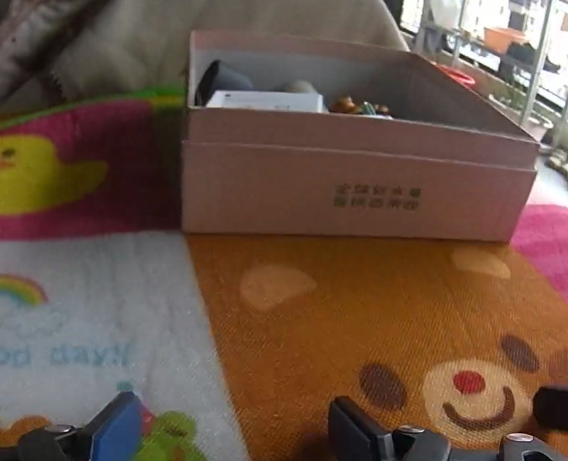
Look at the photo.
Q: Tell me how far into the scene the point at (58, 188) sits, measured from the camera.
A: Approximately 10.8 in.
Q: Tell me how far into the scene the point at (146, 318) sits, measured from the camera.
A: Approximately 7.7 in.
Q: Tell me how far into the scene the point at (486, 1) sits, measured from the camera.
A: Approximately 93.2 in.
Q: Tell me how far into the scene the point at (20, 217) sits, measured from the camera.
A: Approximately 9.5 in.
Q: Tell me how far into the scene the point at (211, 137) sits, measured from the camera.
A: Approximately 8.8 in.
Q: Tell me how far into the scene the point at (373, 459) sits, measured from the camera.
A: Approximately 3.9 in.
